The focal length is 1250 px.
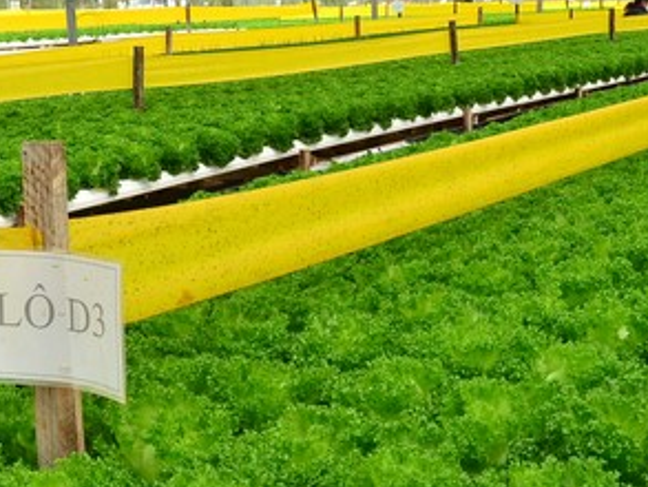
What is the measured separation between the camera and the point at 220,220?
4.54 metres

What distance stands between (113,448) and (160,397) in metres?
0.32

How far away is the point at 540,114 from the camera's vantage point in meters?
10.3

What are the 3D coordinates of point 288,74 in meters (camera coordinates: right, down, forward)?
(-0.41, -2.01, 14.97)

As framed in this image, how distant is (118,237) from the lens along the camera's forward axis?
398cm

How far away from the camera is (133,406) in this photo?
3485 mm

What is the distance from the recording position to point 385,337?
4199 millimetres

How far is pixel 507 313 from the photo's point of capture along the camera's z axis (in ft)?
14.4

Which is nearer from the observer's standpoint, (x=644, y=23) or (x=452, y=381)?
(x=452, y=381)

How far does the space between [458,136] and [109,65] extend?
4.21m

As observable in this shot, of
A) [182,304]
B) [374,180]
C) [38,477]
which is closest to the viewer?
[38,477]

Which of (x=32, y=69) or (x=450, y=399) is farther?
(x=32, y=69)

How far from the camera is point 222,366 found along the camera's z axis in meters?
3.90

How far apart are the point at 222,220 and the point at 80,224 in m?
0.76

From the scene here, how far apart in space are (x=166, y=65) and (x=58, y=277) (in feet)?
33.2

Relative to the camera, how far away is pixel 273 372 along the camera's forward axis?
3.77 metres

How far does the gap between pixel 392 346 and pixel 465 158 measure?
8.12 ft

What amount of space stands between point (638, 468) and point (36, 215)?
1.59 metres

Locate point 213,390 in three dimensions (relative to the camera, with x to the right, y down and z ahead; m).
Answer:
(-0.32, 0.43, 3.74)

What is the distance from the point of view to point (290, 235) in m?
5.04

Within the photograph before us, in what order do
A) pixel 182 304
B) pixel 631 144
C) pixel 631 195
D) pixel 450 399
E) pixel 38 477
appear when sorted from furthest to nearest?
pixel 631 144
pixel 631 195
pixel 182 304
pixel 450 399
pixel 38 477

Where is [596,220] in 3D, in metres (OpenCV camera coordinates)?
(1.37, -0.12, 6.25)

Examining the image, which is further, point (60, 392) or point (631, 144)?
point (631, 144)
